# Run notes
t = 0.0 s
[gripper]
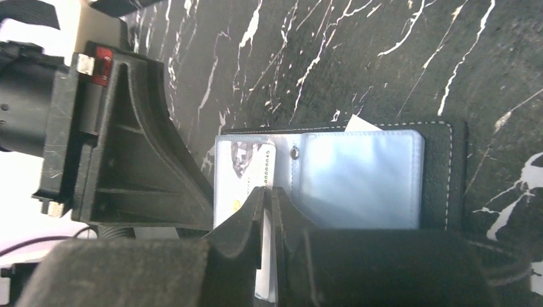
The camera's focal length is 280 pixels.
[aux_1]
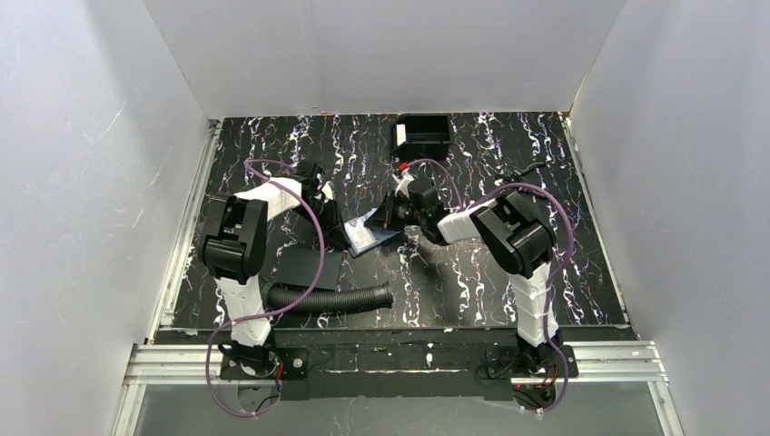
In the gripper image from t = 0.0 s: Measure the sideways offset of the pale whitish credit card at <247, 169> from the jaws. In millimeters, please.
left: 12
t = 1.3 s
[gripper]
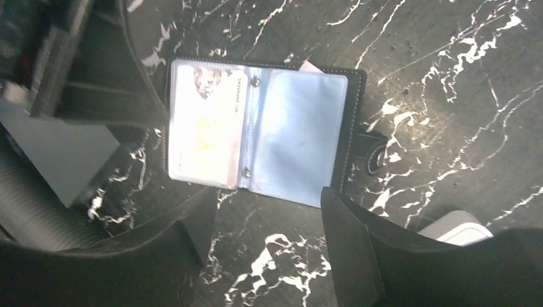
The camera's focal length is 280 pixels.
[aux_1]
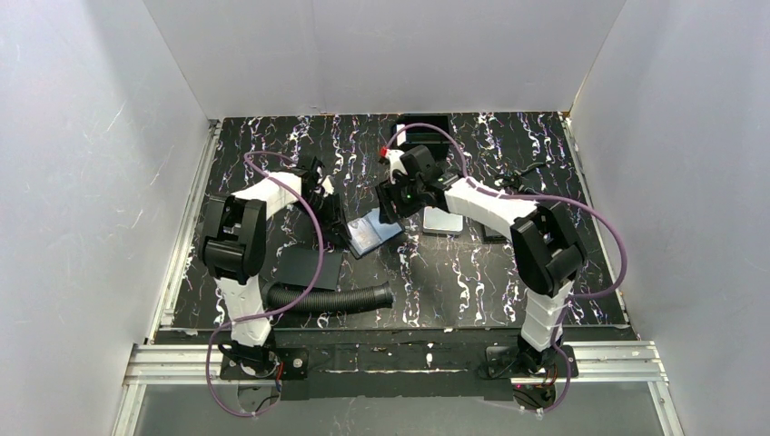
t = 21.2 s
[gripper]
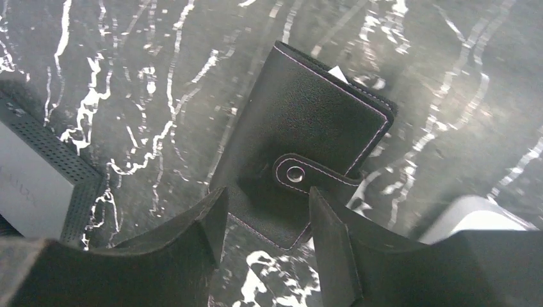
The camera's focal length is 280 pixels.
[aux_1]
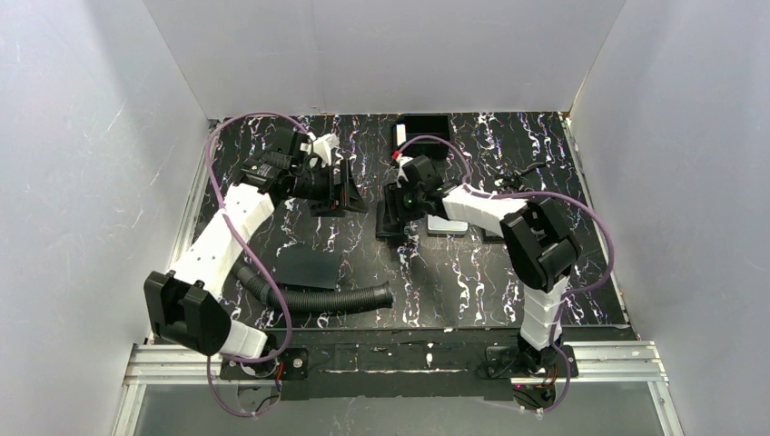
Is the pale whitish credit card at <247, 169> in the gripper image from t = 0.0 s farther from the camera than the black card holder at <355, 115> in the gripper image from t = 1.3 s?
No
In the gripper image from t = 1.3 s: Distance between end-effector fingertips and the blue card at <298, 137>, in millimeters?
66
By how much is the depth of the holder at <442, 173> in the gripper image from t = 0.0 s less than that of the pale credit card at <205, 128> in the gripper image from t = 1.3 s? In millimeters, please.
112
